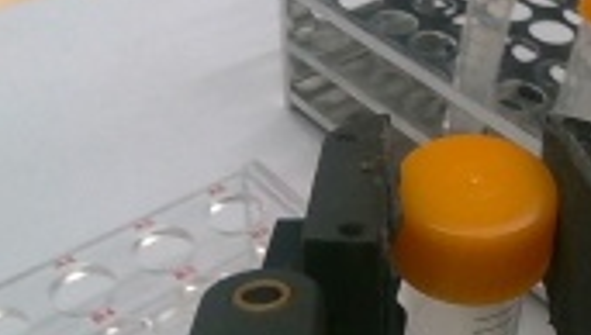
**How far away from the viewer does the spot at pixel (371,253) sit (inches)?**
2.8 in

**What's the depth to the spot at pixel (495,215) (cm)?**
8.2 cm

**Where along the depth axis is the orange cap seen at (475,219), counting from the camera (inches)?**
3.2 in

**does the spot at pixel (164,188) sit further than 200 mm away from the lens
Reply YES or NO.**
YES

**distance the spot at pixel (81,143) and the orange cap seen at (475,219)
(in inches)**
12.5 in

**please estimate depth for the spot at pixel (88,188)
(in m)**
0.351 m

